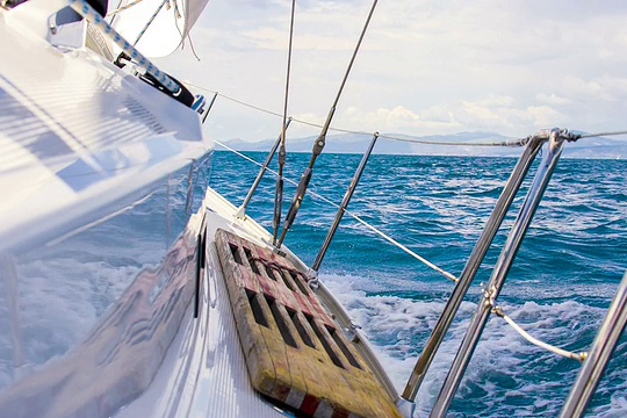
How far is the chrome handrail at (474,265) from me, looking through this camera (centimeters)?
Close to 206.5 centimeters.
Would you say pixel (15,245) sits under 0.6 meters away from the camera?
no
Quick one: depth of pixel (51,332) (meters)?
Looks like 1.365 meters.
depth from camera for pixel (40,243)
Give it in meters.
1.303 meters from the camera.
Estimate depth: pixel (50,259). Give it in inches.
I'd estimate 52.3 inches.
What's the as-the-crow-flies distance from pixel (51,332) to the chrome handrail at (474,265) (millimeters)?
My estimate is 951 millimeters.
